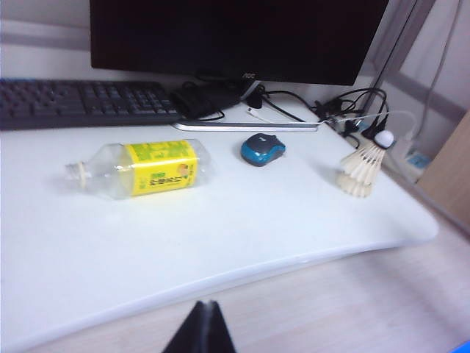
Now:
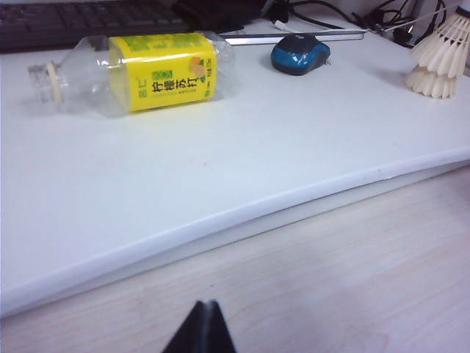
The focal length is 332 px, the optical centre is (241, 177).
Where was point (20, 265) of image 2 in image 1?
[58, 313]
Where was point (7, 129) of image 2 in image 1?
[43, 204]
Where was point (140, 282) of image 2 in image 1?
[124, 324]
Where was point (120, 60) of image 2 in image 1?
[130, 165]
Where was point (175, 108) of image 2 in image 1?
[163, 192]
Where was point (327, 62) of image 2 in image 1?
[283, 156]
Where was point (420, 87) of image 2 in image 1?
[345, 187]
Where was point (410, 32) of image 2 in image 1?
[357, 125]
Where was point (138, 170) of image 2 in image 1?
[133, 246]
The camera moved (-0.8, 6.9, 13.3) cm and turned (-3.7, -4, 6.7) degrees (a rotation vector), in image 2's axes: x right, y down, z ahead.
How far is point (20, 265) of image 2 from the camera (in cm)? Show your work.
Match in image 1: (58, 313)
Lens distortion: small
With the camera's turn undone = (58, 313) rotated by (3.7, 4, -6.7) degrees = (106, 302)
Parallax in x = 106 − 20 = 86 px
Pixels from centre = 106 − 241 = -135 px
Depth = (focal length × move right − pixels from centre × move ahead) ÷ parallax = (332 × (-0.8) − (-135) × 13.3) ÷ 86 = (-265.6 − (-1795.5)) ÷ 86 = 1529.9 ÷ 86 = 17.8 cm
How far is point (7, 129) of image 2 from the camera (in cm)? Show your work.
Match in image 1: (43, 204)
Lens distortion: small
With the camera's turn undone = (43, 204) rotated by (3.7, 4, -6.7) degrees = (77, 203)
Parallax in y = 203 − 129 = 74 px
Pixels from centre = 203 − 177 = 26 px
Depth = (focal length × move down − pixels from centre × move ahead) ÷ parallax = (332 × 6.9 − 26 × 13.3) ÷ 74 = (2290.8 − 345.8) ÷ 74 = 1945 ÷ 74 = 26.3 cm
